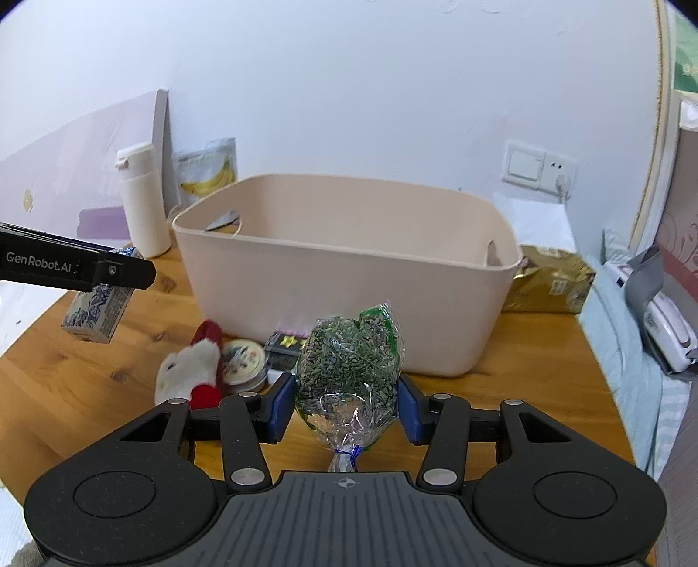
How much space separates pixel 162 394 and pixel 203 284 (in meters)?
0.104

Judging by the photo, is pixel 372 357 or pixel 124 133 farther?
pixel 124 133

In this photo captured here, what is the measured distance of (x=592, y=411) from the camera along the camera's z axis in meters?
0.228

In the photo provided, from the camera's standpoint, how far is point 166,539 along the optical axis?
3.6 cm

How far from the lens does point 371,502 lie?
50 mm

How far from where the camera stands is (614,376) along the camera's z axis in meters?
0.307

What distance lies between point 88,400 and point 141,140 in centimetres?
64.9

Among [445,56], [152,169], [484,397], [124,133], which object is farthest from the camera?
[124,133]

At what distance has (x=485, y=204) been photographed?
320 mm

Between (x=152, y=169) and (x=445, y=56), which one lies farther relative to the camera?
(x=445, y=56)

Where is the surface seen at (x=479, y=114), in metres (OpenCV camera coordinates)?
(0.258, -0.372, 0.515)

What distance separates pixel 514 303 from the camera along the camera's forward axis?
34.0cm

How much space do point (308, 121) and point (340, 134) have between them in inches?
2.91

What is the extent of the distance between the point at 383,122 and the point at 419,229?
33.0cm

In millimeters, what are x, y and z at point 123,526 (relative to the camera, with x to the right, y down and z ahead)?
(-38, 37, 36)

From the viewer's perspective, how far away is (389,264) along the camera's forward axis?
19.8cm

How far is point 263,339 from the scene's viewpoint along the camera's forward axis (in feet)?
0.910

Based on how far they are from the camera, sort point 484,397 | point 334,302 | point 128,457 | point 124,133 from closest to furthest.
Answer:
point 128,457 → point 334,302 → point 484,397 → point 124,133

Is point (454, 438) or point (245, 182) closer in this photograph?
point (454, 438)

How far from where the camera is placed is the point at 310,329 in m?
0.251

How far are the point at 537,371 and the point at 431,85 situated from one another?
21.11 inches

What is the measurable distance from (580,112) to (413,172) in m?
0.399

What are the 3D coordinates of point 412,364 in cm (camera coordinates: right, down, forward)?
(5.3, 4.6, 25.5)
